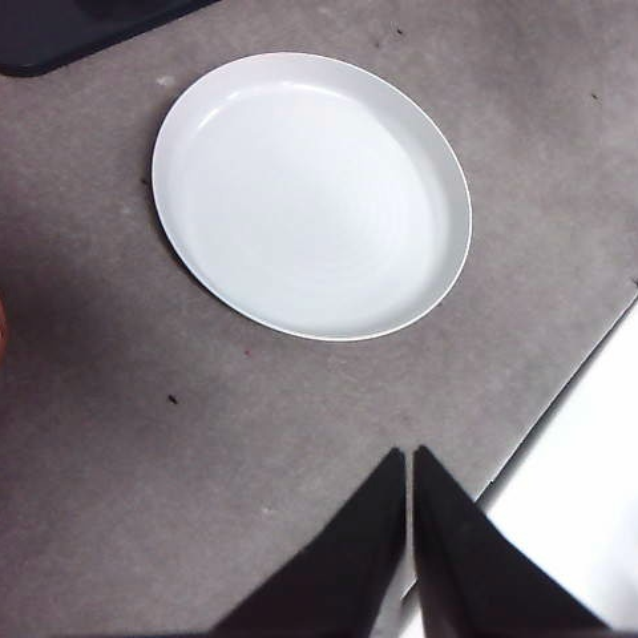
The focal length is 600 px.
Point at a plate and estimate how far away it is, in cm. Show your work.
Position in the image: (313, 200)
Edge pixels: (163, 122), (461, 270)
Apparent span = √((461 − 163)² + (270 − 122)²) = 333 px
Physical span ≈ 18.7 cm
Depth = focal length × physical span / apparent span = 600 × 18.7 / 333 = 33.7 cm
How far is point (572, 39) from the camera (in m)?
0.506
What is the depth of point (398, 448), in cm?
33.2
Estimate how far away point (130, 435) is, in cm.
28.9
